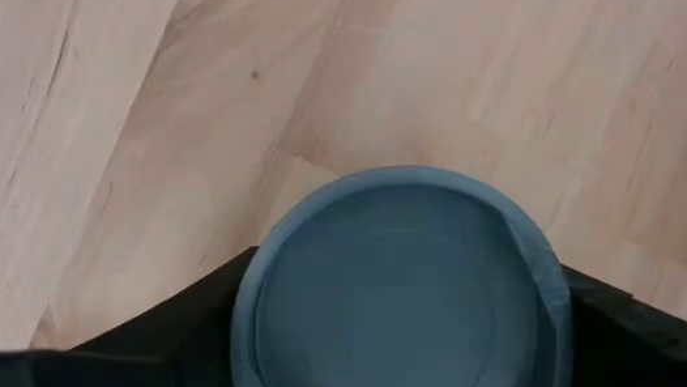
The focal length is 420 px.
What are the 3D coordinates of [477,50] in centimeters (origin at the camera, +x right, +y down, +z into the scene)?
(4.1, -4.4, 12.9)

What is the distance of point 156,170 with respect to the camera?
0.423 ft

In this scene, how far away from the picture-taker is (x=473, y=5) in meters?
0.128

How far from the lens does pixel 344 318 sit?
0.079m

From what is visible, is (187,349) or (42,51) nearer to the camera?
(187,349)

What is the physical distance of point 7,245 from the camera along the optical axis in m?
0.129

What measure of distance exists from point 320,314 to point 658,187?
119 mm

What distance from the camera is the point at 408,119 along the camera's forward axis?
129 mm

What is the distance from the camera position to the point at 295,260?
0.077 metres

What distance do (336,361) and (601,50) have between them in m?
0.122

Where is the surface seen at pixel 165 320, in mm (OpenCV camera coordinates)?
(-28, 20, 66)

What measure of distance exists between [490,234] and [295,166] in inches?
2.73

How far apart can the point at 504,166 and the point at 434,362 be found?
0.239 feet

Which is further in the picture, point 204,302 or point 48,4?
point 48,4

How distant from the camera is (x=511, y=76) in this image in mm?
129

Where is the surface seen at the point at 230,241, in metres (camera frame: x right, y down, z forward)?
(-0.034, 0.015, 0.130)

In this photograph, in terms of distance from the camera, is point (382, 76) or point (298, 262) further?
point (382, 76)

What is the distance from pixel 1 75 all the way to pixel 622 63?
0.189m

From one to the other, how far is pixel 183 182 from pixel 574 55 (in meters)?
0.127

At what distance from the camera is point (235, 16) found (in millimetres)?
128

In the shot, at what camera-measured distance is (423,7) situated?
0.421 ft
